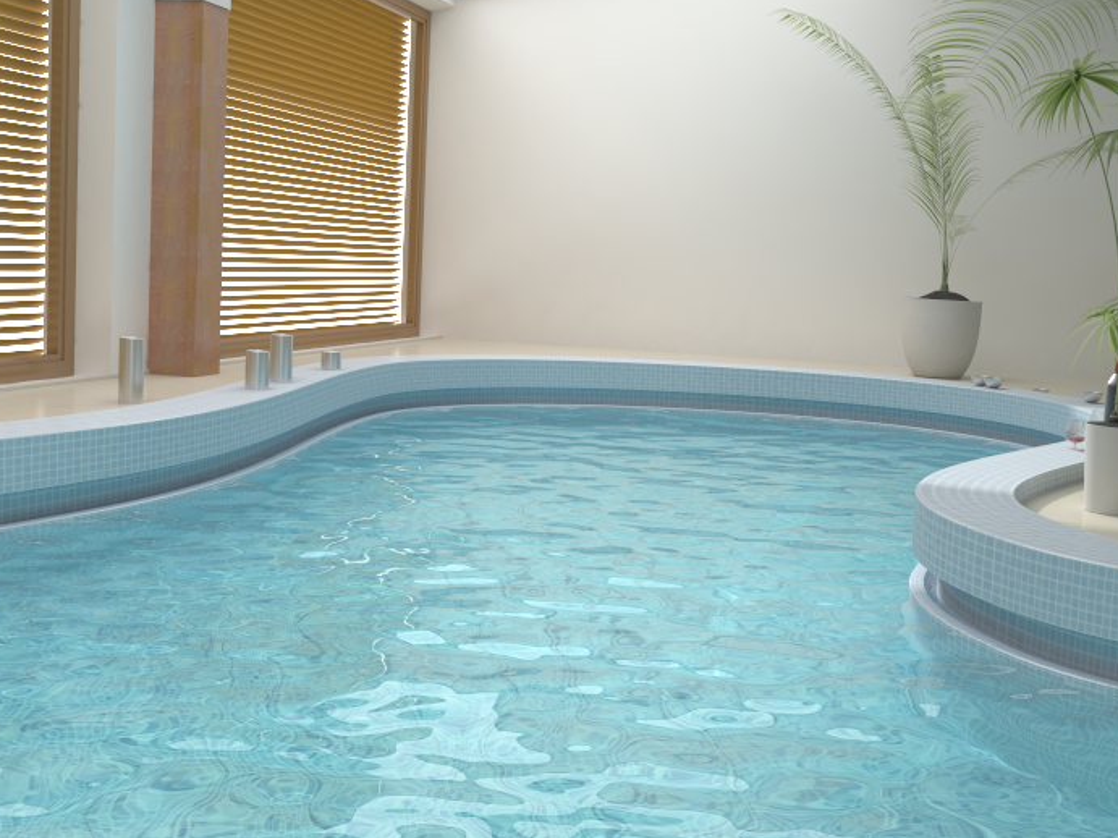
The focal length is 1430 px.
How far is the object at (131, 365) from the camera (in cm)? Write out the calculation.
Edges: (132, 336), (131, 403)
Actual size: about 33.1 cm
Apparent size = sqrt((132 - 131)^2 + (403 - 336)^2) = 67 px
Distance from the camera = focal length * actual size / apparent size = 1430 * 33.1 / 67 = 706.5 cm
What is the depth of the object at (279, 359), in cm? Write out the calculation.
Edges: (281, 331), (280, 382)
Actual size: about 27.2 cm
Apparent size = sqrt((281 - 280)^2 + (382 - 331)^2) = 51 px
Distance from the camera = focal length * actual size / apparent size = 1430 * 27.2 / 51 = 762.7 cm
